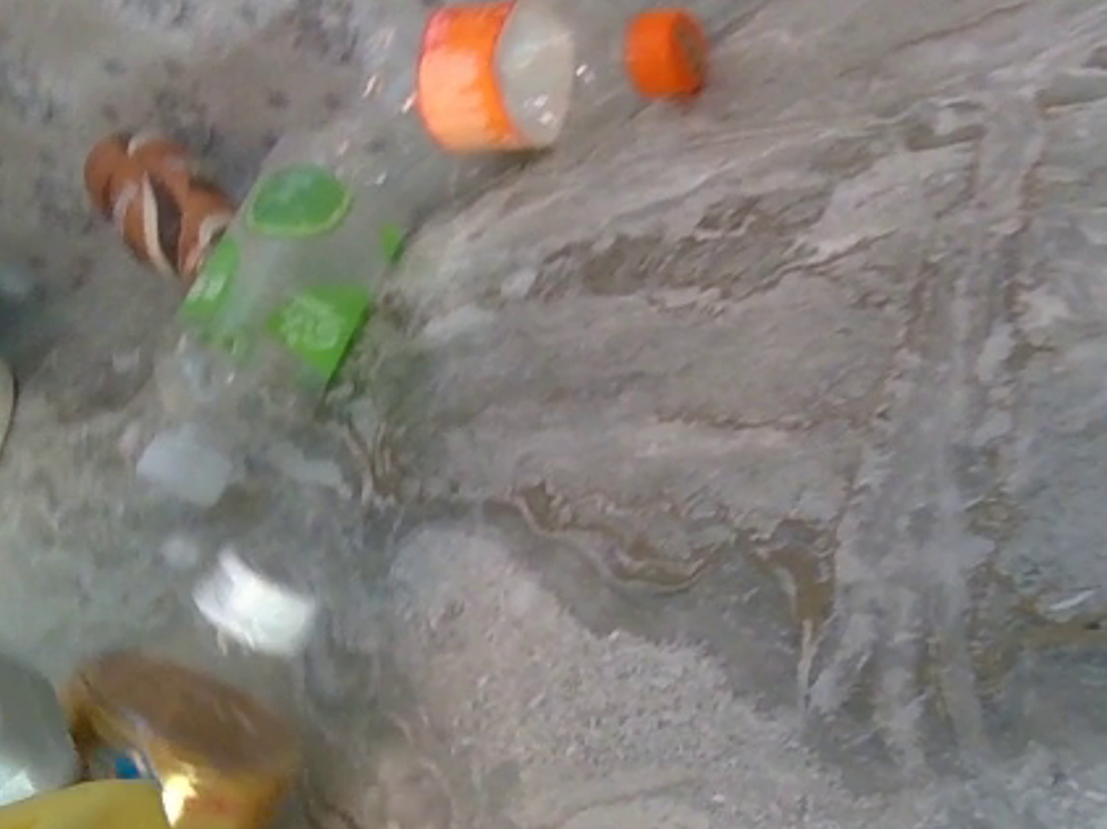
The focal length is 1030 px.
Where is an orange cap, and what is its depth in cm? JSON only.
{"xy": [664, 38], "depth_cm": 36.7}
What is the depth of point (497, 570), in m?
0.324
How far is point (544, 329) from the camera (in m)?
0.371
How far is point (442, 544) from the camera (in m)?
0.344
